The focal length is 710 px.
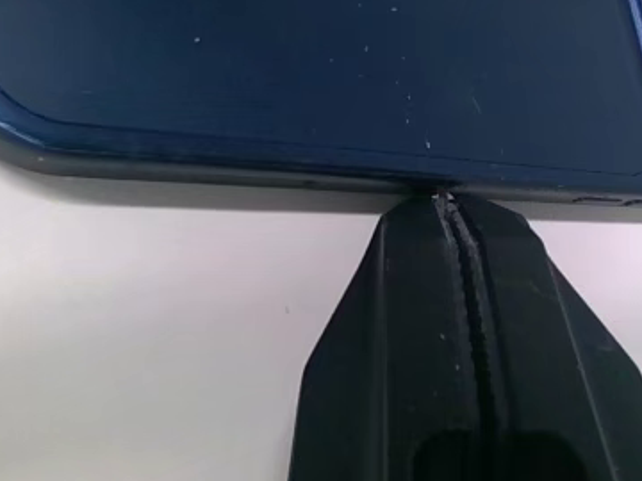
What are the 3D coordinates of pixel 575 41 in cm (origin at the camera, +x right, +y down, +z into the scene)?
(4.4, -3.5, 11.7)

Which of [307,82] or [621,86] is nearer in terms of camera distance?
[307,82]

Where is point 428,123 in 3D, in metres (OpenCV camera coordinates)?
(0.015, -0.016, 0.094)

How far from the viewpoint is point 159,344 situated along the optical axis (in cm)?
9.1

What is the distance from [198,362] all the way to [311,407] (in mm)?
32

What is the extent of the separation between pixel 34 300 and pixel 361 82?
48 millimetres

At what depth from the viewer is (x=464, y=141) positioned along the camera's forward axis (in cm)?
9.6

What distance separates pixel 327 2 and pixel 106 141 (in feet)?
0.116

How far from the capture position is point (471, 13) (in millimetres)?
105

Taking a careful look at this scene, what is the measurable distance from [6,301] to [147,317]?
0.016 meters

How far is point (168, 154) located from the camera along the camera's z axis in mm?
79

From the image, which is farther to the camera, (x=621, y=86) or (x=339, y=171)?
(x=621, y=86)

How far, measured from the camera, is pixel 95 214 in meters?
0.083

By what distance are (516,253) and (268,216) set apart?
0.110 feet

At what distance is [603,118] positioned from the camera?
115 millimetres

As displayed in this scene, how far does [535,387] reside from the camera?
0.060 meters

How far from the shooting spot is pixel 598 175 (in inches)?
4.32

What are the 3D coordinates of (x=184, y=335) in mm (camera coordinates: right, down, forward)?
(-17, 12, 92)

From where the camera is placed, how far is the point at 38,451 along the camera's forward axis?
83 mm
